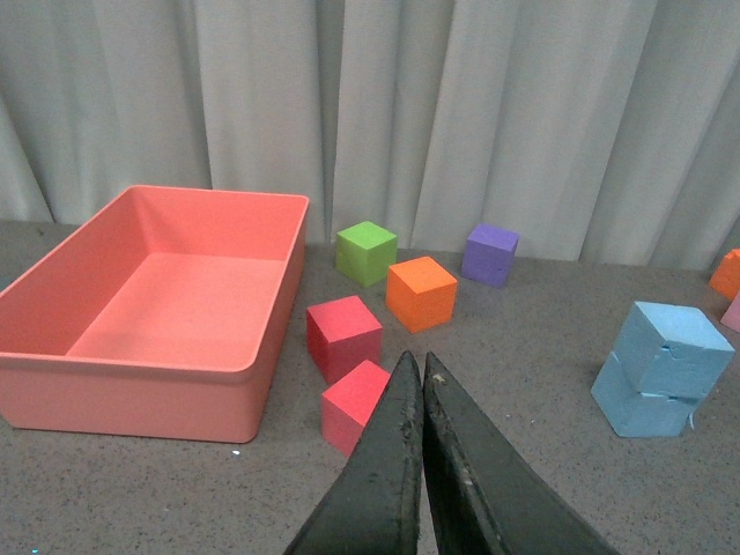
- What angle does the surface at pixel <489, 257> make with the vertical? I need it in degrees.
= 6
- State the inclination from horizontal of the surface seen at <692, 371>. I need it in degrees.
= 89
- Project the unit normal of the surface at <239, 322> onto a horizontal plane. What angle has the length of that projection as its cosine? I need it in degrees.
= 90
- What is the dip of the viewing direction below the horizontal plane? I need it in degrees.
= 32
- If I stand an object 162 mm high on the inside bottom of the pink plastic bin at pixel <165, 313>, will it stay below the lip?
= No
